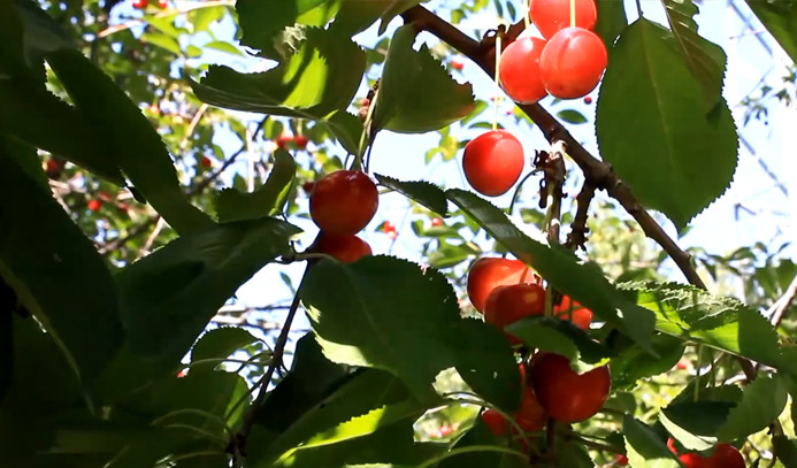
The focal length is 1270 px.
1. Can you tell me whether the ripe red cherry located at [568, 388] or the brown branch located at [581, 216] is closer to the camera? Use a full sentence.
In this photo, of the ripe red cherry located at [568, 388] and the brown branch located at [581, 216], the one closer to the camera is the ripe red cherry.
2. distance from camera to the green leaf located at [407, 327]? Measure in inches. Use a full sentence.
The z-distance from the camera to the green leaf located at [407, 327] is 11.5 in.
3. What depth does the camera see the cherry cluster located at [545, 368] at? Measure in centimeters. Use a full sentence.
The cherry cluster located at [545, 368] appears at a camera distance of 32.4 cm.
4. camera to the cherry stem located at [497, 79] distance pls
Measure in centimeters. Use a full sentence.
Looking through the camera, the cherry stem located at [497, 79] is about 39.6 cm away.
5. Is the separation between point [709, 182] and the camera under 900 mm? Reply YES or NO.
YES
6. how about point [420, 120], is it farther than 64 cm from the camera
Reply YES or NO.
NO
